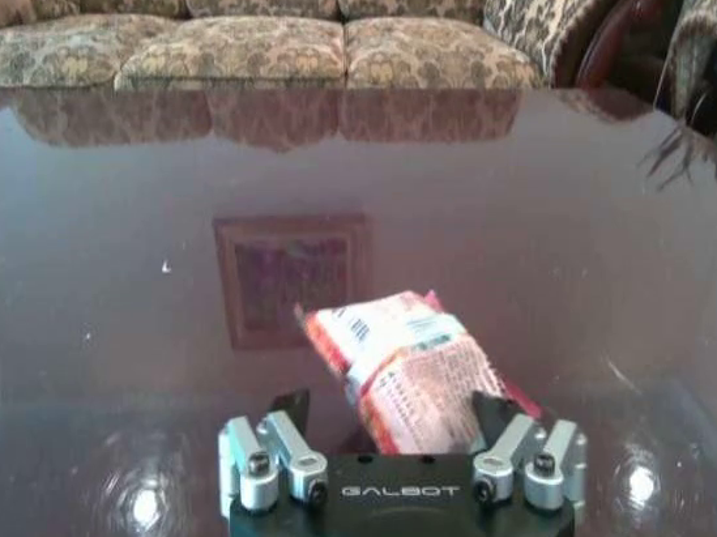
The square inlay at (293, 277) sits 14.0 in from the camera.
From where the picture was taken, pixel (691, 331) is about 12.5 in away.
The depth of pixel (355, 256) is 14.9 in.
Looking through the camera, pixel (651, 15) is about 41.1 in away.
From the viewpoint of this photo, pixel (213, 76) is 39.7 in away.
Between the square inlay at (293, 277) and pixel (691, 331), the distance is 12.3 in.
In this image, the depth of pixel (280, 118) is roughly 24.2 in.
The distance between the lens and pixel (355, 139) is 22.3 in.
